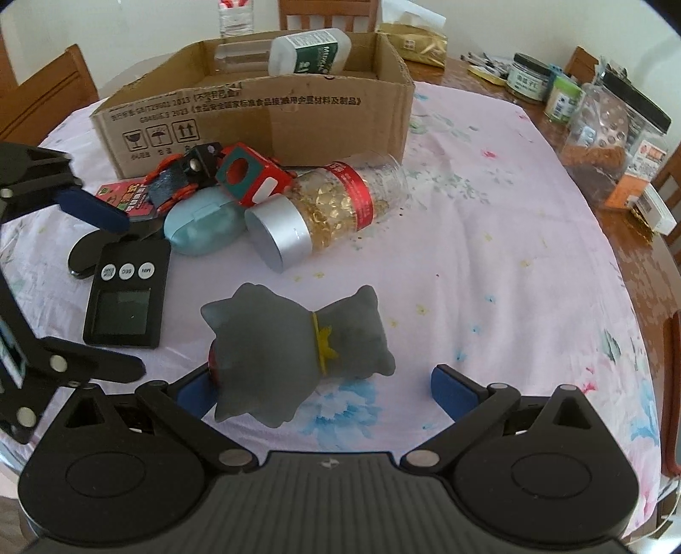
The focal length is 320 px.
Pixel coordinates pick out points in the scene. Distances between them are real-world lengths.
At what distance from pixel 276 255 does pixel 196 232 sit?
5.7 centimetres

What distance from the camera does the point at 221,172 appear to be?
17.5 cm

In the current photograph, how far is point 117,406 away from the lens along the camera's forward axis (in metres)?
0.072

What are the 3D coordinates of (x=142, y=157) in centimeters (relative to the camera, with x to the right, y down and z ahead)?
(-15.6, -11.2, 21.1)

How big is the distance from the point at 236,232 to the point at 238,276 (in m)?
0.029

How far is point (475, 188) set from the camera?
23.2cm

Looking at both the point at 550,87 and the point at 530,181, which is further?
the point at 550,87

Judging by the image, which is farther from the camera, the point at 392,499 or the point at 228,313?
the point at 228,313

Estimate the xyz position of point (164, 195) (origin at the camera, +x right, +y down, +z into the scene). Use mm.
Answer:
(-112, -65, 185)

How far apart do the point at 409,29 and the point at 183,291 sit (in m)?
0.554

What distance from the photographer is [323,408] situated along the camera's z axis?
0.467ft

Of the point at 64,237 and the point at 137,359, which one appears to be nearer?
the point at 137,359

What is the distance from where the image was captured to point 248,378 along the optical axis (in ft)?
0.355

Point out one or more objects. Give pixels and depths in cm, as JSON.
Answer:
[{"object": "pink cloth", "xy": [490, 256], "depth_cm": 19.4}, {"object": "red-teal cube", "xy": [251, 175], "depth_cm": 16.4}, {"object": "black timer", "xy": [126, 294], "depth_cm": 15.7}, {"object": "pink packet", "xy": [124, 196], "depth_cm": 20.8}, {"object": "light blue case", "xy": [200, 222], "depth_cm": 17.7}, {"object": "cardboard box", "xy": [273, 115], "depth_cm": 19.1}]

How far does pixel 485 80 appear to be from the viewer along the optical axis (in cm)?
42.4

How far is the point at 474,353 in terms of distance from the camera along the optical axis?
0.157 m

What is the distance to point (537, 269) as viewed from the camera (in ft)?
0.623

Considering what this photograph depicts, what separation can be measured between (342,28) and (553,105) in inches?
37.96
